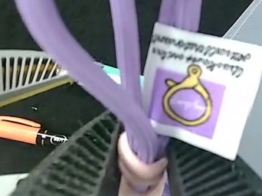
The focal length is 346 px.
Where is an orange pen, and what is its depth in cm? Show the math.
Location: (12, 128)
Edge pixels: (22, 141), (27, 119)
Size in pixels = √((27 - 22)² + (141 - 119)²) = 23 px
True size ≈ 1.7 cm
Distance from the camera = focal length × true size / size in pixels = 346 × 1.7 / 23 = 25.6 cm
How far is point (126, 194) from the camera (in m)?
0.116
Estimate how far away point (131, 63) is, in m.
0.094
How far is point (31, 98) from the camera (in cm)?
27.1
